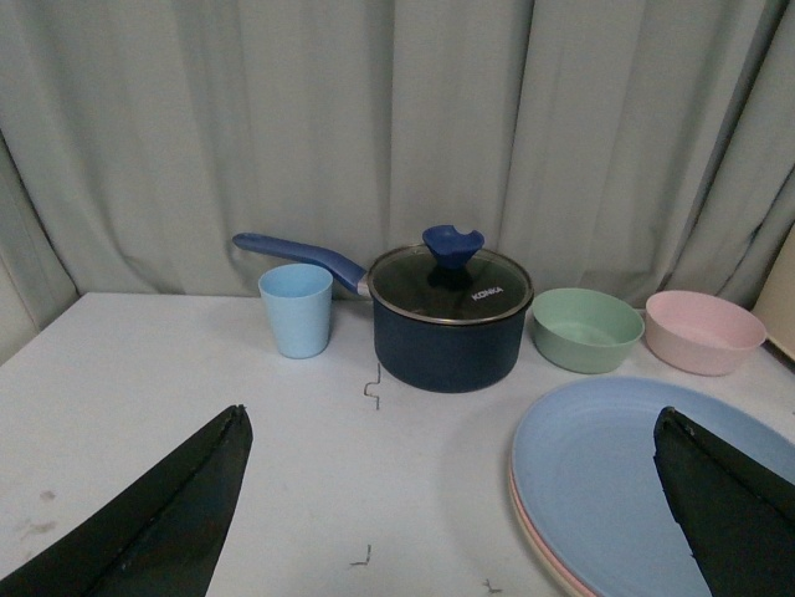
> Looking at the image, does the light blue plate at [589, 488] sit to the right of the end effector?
yep
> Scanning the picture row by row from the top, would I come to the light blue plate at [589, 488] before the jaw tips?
nope
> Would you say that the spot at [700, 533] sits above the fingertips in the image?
nope
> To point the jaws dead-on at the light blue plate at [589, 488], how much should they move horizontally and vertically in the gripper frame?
143mm right; 250mm down
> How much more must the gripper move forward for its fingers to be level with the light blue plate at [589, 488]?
188mm
